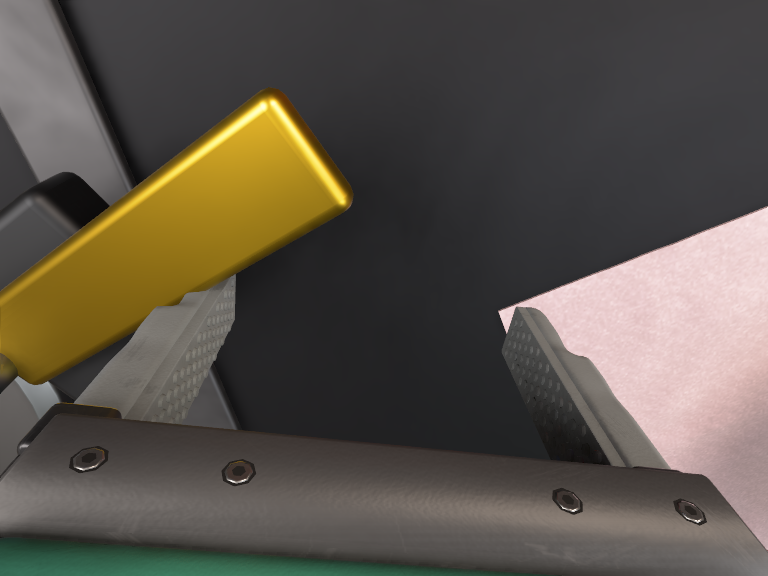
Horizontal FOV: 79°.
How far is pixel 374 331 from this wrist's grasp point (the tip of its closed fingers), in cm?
9.3

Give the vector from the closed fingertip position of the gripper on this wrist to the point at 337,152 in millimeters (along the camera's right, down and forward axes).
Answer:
(-18, -69, 42)

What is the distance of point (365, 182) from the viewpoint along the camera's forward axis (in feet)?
0.704

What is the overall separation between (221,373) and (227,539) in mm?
217

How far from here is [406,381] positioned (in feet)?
0.903

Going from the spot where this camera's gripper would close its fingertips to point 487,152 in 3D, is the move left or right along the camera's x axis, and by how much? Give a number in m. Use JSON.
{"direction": "right", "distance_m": 0.050}

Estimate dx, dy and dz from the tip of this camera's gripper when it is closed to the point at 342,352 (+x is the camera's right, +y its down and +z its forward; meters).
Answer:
(-0.020, 0.028, 0.097)

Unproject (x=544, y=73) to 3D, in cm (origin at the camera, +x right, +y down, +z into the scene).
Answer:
(6.8, -9.1, 19.7)

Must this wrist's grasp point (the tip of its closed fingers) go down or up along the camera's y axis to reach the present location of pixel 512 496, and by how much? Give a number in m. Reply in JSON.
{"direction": "down", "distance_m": 0.023}

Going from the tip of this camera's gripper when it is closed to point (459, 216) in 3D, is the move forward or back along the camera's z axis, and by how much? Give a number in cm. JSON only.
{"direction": "forward", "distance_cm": 6.2}

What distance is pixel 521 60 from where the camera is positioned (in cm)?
19.4

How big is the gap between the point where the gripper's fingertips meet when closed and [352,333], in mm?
93

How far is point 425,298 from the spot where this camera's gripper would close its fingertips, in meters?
0.087

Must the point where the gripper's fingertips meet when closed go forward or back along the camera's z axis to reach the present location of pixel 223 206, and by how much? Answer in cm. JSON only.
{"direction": "back", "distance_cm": 4.6}

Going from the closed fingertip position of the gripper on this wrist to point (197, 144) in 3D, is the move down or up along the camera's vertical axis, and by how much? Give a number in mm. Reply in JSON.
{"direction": "up", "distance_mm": 43}

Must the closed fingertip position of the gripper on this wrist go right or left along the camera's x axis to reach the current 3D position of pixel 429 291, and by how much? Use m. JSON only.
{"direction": "right", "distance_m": 0.027}

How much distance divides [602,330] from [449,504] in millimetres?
230

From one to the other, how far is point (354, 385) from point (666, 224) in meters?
0.189

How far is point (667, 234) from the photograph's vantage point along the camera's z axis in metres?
0.240

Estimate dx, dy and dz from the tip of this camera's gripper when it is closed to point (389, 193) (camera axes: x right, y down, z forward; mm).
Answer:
(5, -53, 53)
